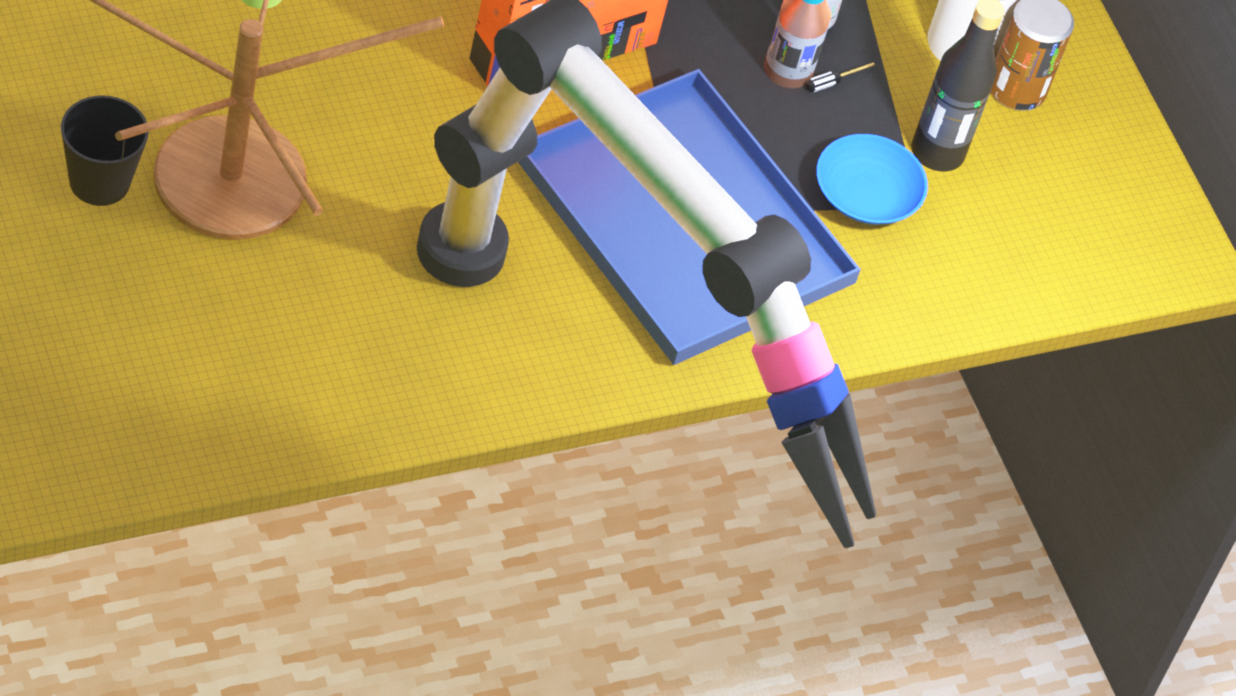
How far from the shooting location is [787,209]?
4.15 m

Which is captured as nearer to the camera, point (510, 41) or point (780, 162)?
point (510, 41)

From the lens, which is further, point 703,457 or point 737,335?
point 703,457

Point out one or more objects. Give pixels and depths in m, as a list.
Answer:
- bowl (871,178): 4.192 m
- screwdriver (830,79): 4.253 m

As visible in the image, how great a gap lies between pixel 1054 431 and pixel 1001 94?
0.82 meters

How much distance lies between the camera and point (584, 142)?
163.65 inches

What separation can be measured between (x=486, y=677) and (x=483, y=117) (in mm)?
1175

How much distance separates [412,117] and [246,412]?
1.400ft

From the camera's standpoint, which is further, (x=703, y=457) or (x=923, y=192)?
(x=703, y=457)

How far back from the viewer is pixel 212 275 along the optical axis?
3.98 m

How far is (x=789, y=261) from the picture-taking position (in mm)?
3681

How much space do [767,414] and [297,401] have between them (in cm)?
133.4

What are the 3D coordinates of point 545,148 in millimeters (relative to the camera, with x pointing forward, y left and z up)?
(4143, 76, 208)

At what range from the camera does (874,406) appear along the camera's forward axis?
16.973 feet

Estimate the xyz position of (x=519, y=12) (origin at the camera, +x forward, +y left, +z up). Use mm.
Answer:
(4078, 101, 345)

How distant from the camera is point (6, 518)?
148.32 inches

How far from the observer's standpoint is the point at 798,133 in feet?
13.84

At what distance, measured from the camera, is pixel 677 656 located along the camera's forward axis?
489.2 cm
